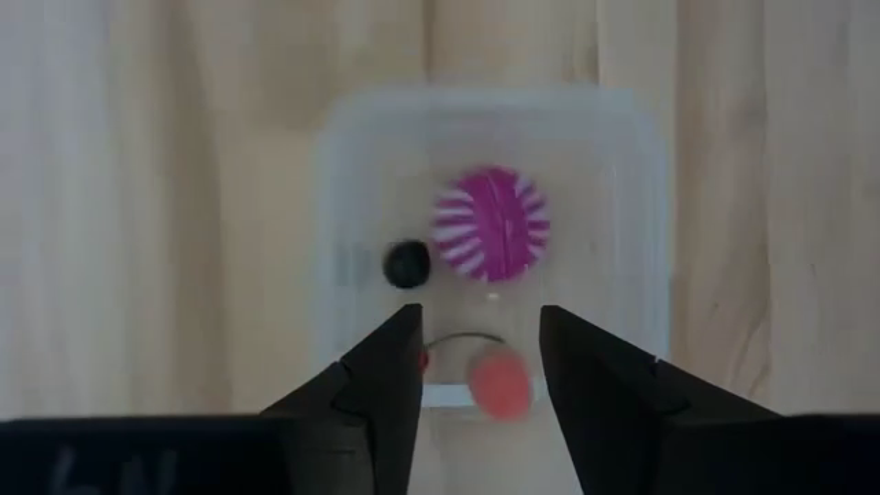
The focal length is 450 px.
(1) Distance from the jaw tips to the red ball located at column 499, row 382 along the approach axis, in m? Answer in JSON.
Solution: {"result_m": 0.090}
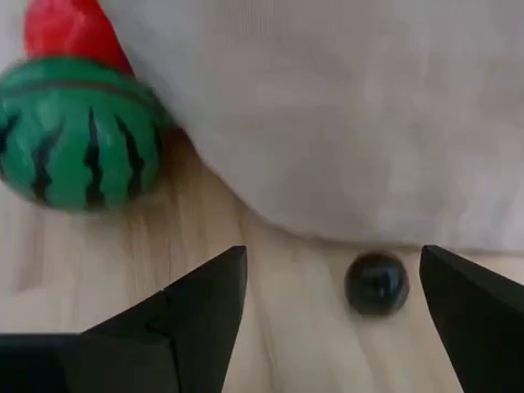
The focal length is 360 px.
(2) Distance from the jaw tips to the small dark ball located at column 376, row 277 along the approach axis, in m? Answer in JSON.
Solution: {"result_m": 0.017}
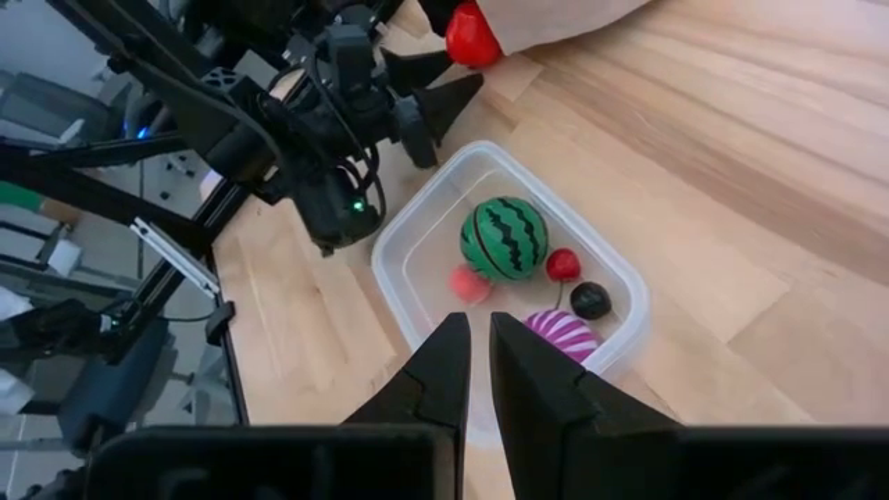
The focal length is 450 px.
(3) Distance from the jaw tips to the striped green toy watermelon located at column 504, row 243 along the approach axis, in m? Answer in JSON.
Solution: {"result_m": 0.182}
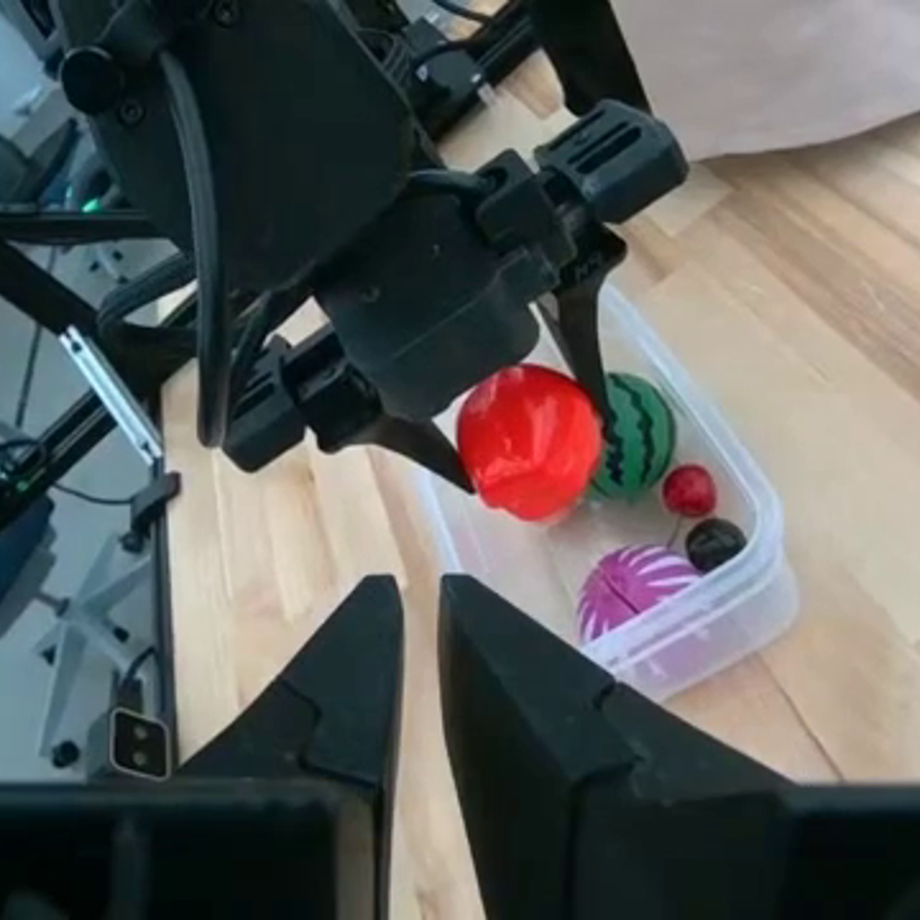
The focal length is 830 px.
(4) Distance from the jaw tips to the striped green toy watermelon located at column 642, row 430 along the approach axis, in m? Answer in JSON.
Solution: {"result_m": 0.252}
